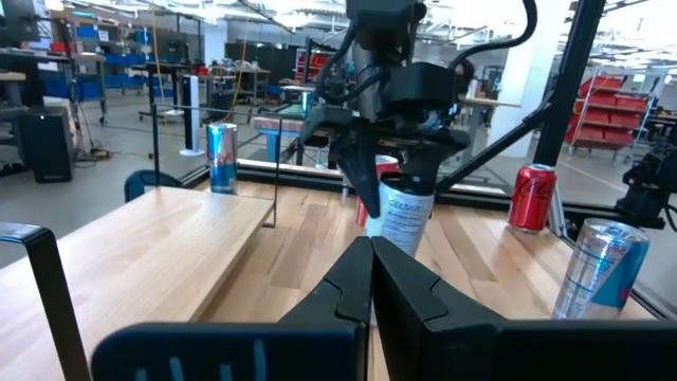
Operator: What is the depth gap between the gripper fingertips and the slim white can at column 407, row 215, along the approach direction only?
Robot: 192 mm
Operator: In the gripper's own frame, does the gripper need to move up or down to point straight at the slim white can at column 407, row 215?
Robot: down
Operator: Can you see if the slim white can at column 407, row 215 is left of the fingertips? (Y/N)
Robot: N
